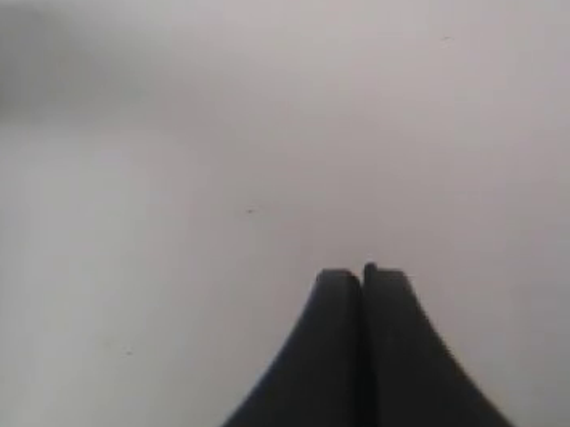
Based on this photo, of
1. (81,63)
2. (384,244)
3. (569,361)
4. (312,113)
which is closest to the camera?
(569,361)

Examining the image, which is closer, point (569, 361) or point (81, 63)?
point (569, 361)

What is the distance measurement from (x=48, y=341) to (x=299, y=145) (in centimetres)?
13.8

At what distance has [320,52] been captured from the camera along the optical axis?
0.431m

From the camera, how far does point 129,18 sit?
1.584 feet

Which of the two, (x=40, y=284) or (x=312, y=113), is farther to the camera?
(x=312, y=113)

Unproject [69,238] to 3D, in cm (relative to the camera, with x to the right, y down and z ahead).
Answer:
(-8.9, 1.0, 34.4)

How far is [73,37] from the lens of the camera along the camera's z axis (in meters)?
0.473

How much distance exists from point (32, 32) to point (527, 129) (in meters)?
0.299

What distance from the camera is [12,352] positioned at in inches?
11.95

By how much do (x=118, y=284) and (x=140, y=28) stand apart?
0.675 feet

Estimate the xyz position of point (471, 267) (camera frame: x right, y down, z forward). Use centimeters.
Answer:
(7.2, 2.1, 30.5)

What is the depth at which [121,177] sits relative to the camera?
37.0cm

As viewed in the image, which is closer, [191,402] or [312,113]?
[191,402]

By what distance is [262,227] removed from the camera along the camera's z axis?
335mm

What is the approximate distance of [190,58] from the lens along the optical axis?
44.2 cm

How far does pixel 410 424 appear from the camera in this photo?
7.9 centimetres

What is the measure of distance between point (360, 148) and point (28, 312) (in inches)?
6.10

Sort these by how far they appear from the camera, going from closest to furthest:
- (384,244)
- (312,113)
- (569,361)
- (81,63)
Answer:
(569,361)
(384,244)
(312,113)
(81,63)

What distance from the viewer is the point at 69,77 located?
1.442ft

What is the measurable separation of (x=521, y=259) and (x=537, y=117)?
93mm

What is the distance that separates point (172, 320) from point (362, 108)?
0.146 m

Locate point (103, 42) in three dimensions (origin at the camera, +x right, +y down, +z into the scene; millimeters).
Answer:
(-106, -100, 464)
